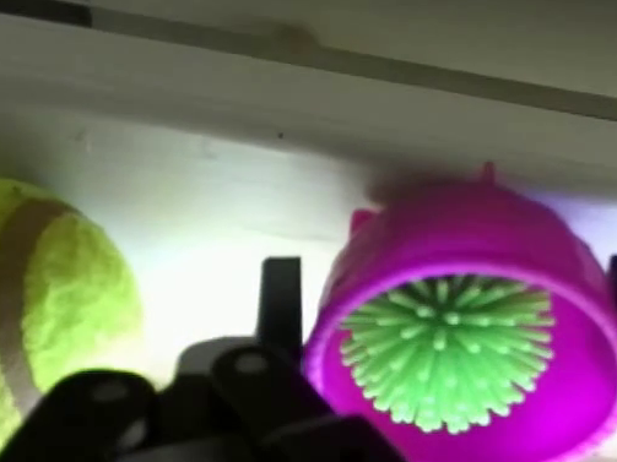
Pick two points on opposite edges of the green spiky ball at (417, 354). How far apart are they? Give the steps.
Physical size: about 3.8 cm
Edge pixels: (341, 354), (552, 354)
Apparent size = 552 - 341 = 211 px
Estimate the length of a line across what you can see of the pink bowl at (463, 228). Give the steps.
Physical size: about 5.6 cm
Edge pixels: (348, 241), (612, 432)
Apparent size = sqrt((612 - 348)^2 + (432 - 241)^2) = 326 px
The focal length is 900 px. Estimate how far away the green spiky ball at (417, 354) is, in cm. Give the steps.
Depth = focal length * physical size / apparent size = 900 * 3.8 / 211 = 16.2 cm
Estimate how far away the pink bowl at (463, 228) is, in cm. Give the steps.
Depth = focal length * physical size / apparent size = 900 * 5.6 / 326 = 15.5 cm
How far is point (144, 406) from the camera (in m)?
0.114
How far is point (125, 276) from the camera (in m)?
0.170
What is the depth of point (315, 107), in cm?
18.1
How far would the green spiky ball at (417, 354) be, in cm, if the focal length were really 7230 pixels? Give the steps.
Depth = focal length * physical size / apparent size = 7230 * 3.8 / 211 = 130.2 cm
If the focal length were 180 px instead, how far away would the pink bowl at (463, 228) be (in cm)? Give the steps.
Depth = focal length * physical size / apparent size = 180 * 5.6 / 326 = 3.1 cm
